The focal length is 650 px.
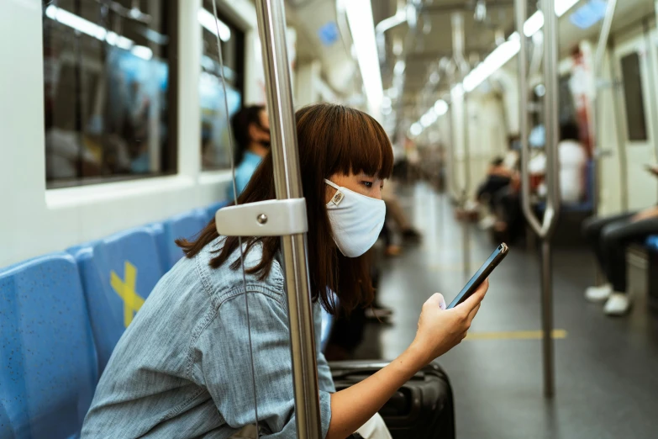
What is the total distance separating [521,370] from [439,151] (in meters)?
18.3

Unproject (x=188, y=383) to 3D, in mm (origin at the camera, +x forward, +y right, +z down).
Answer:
(1077, -233, 271)

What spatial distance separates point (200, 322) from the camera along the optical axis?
101 cm

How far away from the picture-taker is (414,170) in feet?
88.0

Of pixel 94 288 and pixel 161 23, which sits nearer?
pixel 94 288

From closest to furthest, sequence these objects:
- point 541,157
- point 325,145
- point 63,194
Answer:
point 325,145 → point 63,194 → point 541,157

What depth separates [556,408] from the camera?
8.96ft

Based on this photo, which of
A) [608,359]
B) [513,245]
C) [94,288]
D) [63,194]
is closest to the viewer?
[94,288]

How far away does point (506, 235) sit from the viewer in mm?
8180

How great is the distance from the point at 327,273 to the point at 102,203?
1.44 metres

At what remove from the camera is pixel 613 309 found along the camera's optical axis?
4.24m

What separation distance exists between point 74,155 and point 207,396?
6.68ft

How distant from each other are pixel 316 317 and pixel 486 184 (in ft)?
31.1

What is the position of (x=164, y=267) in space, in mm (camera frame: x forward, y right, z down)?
(2475, -627, 184)

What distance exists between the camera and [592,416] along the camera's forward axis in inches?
104

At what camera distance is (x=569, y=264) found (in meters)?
6.38

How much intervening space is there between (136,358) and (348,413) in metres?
0.36

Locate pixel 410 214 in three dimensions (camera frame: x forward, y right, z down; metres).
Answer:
(12.77, 1.60, -0.09)

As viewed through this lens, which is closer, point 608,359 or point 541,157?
point 608,359

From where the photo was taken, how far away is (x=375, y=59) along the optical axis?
8.75 meters

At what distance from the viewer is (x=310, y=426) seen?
87cm

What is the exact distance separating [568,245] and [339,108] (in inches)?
276

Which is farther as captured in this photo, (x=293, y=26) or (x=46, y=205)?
(x=293, y=26)
